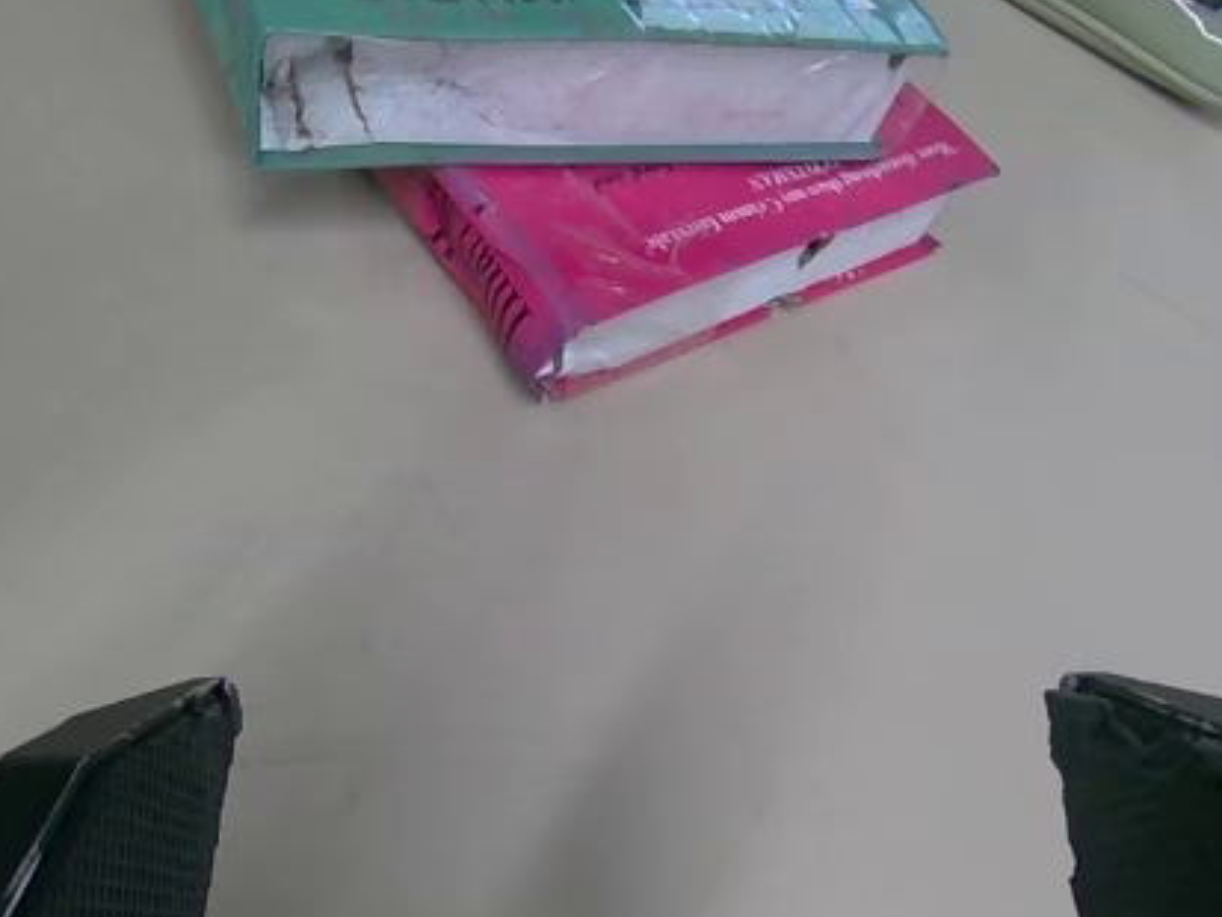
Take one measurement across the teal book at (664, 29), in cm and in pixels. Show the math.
Real span ~ 16.0 cm
Edges: (211, 29), (936, 29)
Apparent span = 936 - 211 = 725 px
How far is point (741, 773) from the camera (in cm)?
20.3
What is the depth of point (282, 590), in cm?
19.9
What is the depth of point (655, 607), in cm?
22.2
